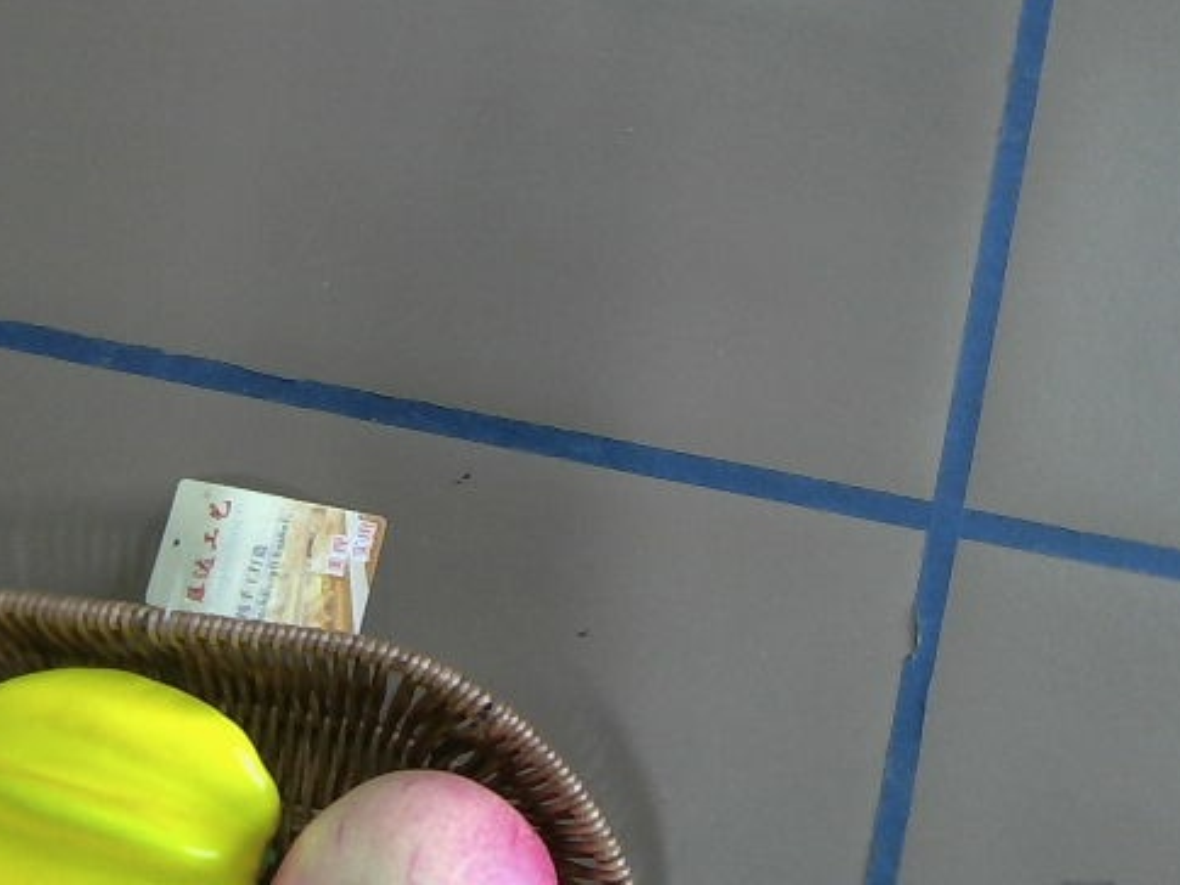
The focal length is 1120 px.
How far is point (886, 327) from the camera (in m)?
0.379
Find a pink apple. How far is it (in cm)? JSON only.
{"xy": [412, 825], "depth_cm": 29.8}
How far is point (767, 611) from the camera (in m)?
0.373
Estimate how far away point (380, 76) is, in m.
0.392
